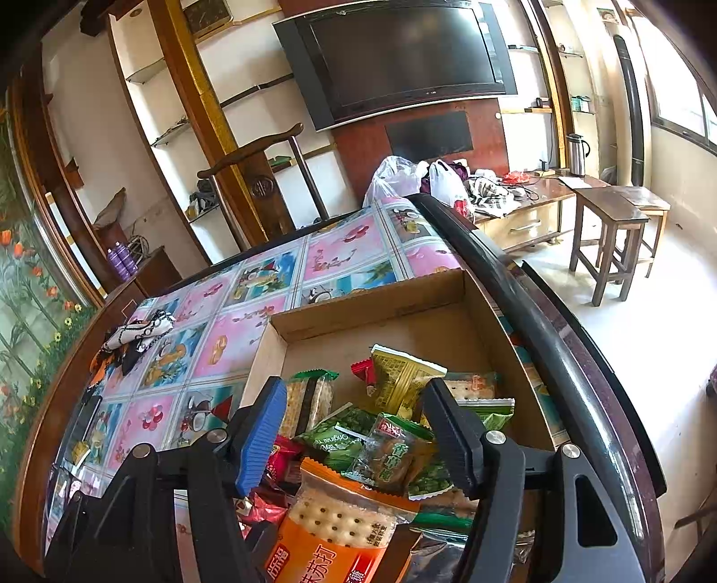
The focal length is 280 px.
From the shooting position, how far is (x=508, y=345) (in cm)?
16.8

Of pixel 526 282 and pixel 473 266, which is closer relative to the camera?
pixel 526 282

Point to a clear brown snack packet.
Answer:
[395, 453]

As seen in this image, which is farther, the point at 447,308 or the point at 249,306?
the point at 249,306

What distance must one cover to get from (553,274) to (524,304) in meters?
1.36

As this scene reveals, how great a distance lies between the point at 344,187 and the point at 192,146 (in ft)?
3.07

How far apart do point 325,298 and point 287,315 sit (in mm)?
83

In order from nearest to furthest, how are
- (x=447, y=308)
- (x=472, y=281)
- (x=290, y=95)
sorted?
(x=472, y=281) < (x=447, y=308) < (x=290, y=95)

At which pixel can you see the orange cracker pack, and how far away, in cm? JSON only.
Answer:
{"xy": [341, 534], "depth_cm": 10.6}

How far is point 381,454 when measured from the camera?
0.460 ft

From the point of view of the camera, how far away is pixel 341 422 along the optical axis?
0.561ft

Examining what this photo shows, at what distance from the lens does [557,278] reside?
1.18 meters

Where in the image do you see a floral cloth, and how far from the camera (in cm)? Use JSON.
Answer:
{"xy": [251, 323], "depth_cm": 36.1}

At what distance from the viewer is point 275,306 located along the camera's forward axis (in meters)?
0.38

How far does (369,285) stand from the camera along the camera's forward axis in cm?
33.7

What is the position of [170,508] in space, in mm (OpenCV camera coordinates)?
(-54, 58, 51)

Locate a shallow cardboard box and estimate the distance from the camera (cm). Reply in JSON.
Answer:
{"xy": [381, 310], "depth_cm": 27.0}

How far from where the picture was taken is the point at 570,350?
18.3 cm

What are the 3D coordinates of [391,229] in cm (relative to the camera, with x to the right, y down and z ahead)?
(5.7, -12.2, 40.5)

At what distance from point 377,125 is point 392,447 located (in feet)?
5.10

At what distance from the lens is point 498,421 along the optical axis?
12.7 centimetres

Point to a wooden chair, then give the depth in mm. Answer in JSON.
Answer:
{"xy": [265, 180], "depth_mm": 964}
